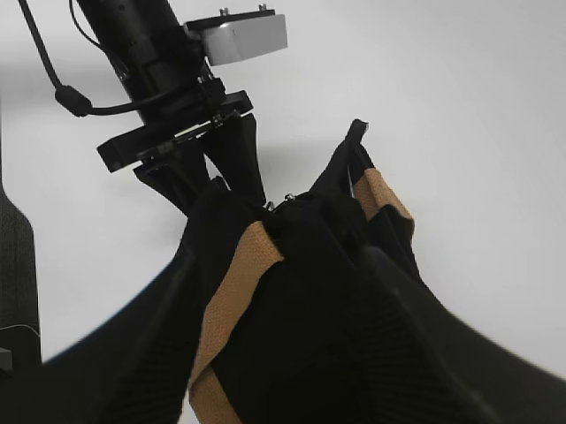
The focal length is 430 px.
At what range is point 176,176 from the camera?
0.281 meters

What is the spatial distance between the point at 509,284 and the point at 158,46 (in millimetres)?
368

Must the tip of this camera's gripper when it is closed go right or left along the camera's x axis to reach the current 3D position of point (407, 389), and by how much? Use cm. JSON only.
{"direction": "right", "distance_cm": 2.4}

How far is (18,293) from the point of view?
1.041 meters

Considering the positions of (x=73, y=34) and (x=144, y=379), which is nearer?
(x=144, y=379)

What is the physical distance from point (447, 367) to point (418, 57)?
543 mm

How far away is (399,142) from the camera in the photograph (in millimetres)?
483

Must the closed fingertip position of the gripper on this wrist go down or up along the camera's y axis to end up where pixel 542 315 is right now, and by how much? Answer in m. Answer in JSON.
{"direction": "down", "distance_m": 0.084}

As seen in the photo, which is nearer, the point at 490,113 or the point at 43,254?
the point at 43,254

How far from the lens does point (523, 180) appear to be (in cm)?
47.2

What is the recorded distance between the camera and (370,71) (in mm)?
532

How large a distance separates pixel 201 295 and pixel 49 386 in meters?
0.054

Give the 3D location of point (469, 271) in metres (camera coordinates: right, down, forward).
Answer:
(0.175, 0.072, 0.415)

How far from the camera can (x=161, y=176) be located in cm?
28.2

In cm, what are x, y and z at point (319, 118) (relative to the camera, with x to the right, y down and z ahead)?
(3.9, -8.7, 48.8)

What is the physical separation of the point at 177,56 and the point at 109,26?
0.045 meters

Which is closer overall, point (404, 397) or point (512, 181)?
point (404, 397)

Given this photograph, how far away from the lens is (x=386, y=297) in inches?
3.70

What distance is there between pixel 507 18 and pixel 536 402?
0.667 m

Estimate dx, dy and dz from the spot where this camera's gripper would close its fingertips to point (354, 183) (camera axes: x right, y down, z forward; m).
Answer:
(0.039, -0.032, 0.117)

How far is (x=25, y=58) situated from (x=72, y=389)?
537 millimetres

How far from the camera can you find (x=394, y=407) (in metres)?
0.090

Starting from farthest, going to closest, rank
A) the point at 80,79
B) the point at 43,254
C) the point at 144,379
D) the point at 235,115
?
the point at 80,79, the point at 43,254, the point at 235,115, the point at 144,379

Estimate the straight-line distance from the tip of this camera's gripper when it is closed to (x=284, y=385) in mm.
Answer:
86

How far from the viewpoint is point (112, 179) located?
429 millimetres

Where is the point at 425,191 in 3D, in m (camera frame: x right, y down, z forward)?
(0.147, -0.005, 0.455)

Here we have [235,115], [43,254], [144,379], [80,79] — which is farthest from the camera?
[80,79]
